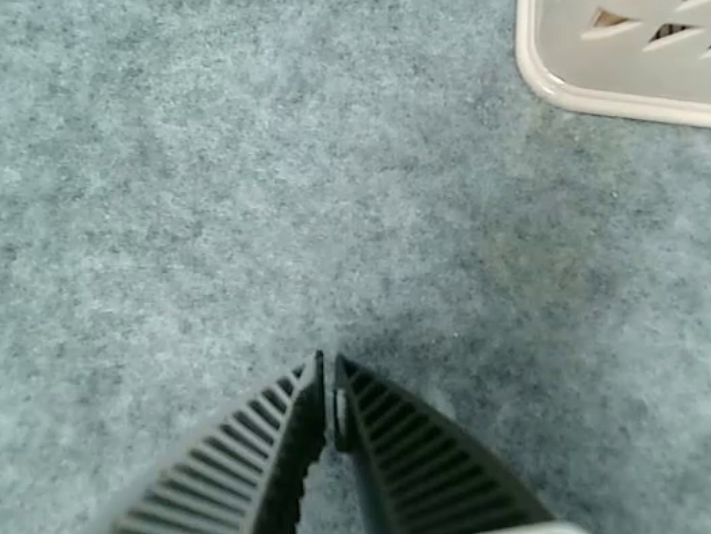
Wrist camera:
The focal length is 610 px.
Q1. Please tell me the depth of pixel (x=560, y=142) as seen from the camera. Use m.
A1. It's 0.167m away.

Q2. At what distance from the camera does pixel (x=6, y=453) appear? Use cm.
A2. Maybe 14.7cm.

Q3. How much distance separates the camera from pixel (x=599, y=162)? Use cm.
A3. Approximately 16.7cm.

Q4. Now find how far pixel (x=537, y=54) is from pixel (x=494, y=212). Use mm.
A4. I get 46mm.

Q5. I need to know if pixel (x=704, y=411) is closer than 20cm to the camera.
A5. Yes.

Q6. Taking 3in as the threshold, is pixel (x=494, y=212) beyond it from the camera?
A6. Yes.

